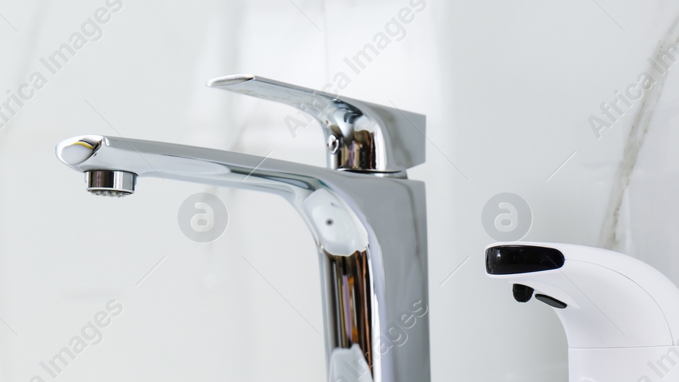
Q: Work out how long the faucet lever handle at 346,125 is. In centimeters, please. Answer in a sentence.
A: Physically, the faucet lever handle at 346,125 is about 10.3cm in length.
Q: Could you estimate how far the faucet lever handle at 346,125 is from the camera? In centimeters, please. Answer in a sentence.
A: Looking through the camera, the faucet lever handle at 346,125 is about 68.7cm away.
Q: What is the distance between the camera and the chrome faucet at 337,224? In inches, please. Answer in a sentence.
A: The chrome faucet at 337,224 lies at roughly 27.0in from the camera.
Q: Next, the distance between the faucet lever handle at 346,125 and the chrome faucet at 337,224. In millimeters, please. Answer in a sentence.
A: The straight-line distance between the faucet lever handle at 346,125 and the chrome faucet at 337,224 is 45mm.
